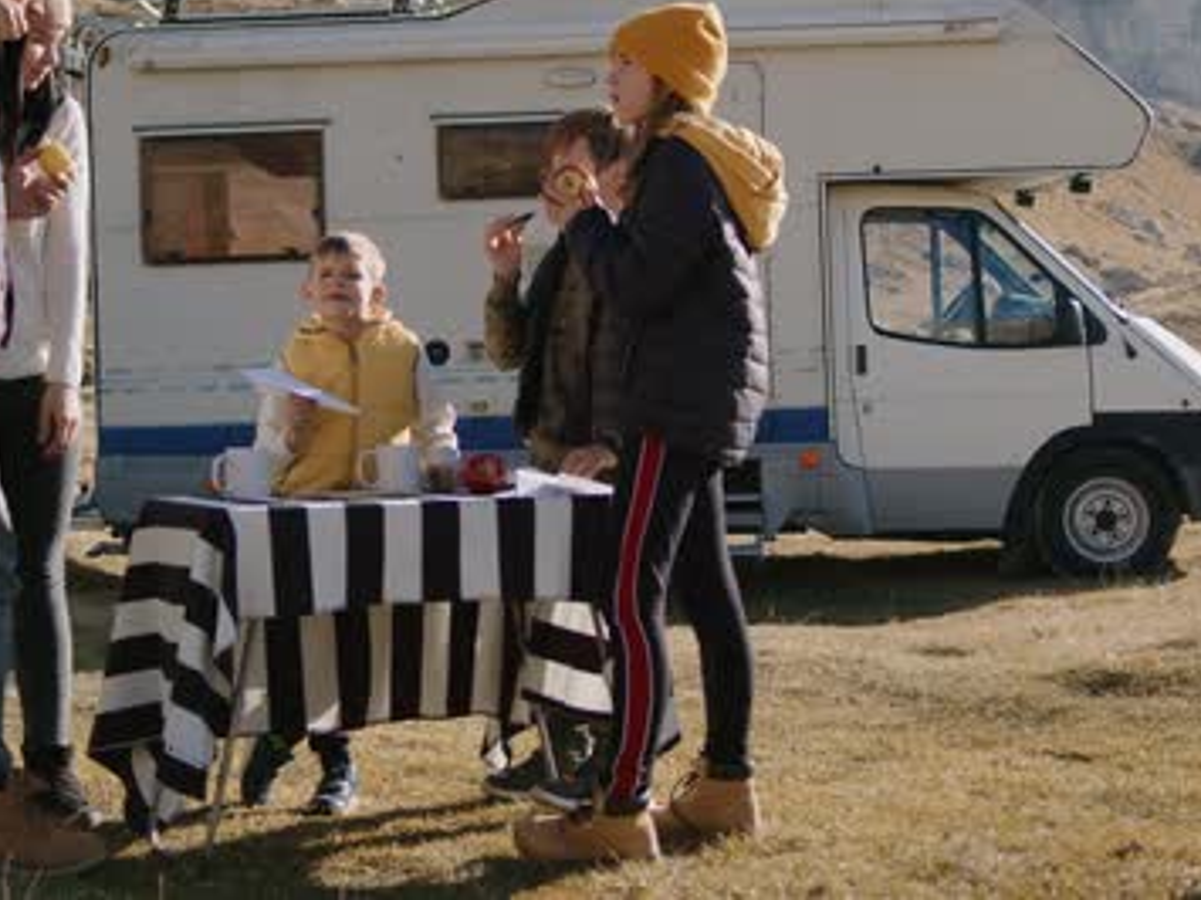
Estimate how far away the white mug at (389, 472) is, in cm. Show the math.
Endpoints: (361, 469), (424, 469)
Physical span ≈ 15.5 cm
Span in the image = 424 - 361 = 63 px
Focal length ≈ 2470 px
Depth = focal length · physical span / span in the image = 2470 · 15.5 / 63 = 607.7 cm
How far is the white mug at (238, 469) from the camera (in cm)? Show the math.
Endpoints: (211, 473), (273, 473)
Physical span ≈ 15.5 cm
Span in the image = 273 - 211 = 62 px
Depth = focal length · physical span / span in the image = 2470 · 15.5 / 62 = 617.5 cm
